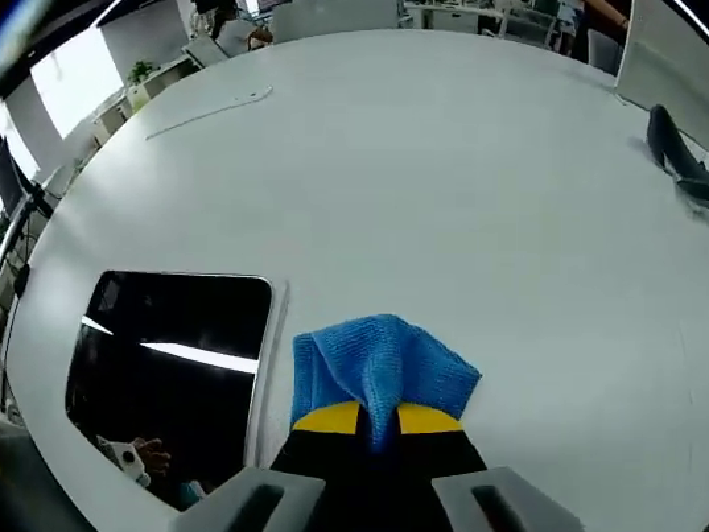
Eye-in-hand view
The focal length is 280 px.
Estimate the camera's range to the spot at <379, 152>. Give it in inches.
Close to 8.9 inches.
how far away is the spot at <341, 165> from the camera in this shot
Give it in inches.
I'd estimate 8.7 inches.
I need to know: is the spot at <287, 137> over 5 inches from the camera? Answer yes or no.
Yes.
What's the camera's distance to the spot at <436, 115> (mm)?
Around 258 millimetres.
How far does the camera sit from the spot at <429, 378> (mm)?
101 millimetres, roughly.
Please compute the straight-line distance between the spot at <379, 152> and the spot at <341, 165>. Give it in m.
roughly 0.036 metres
